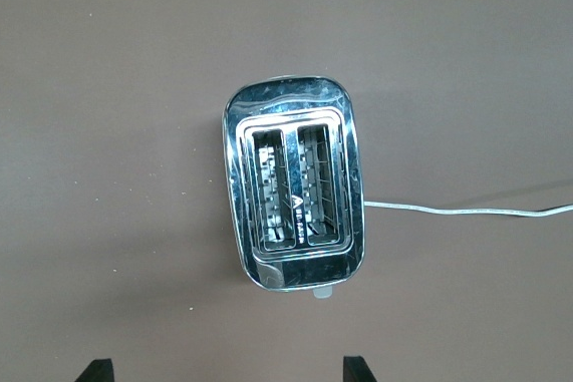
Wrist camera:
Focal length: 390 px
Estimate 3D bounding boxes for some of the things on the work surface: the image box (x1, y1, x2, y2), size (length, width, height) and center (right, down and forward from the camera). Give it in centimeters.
1. silver toaster: [223, 76, 364, 294], [24.2, 15.0, 18.3], [0.3, -0.9, 53.8] cm

